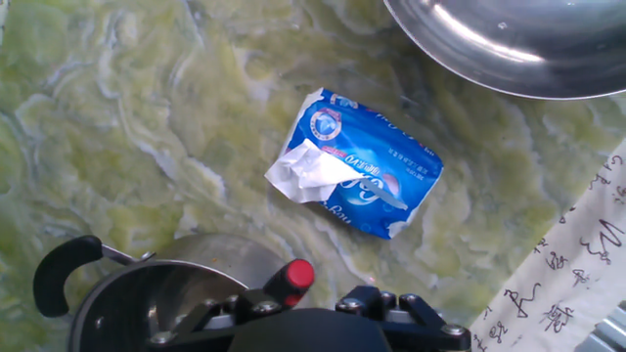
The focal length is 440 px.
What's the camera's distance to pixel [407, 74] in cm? 44.5 centimetres
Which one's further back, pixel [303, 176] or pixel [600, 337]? pixel [600, 337]
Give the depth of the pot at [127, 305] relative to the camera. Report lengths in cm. 45.9 centimetres
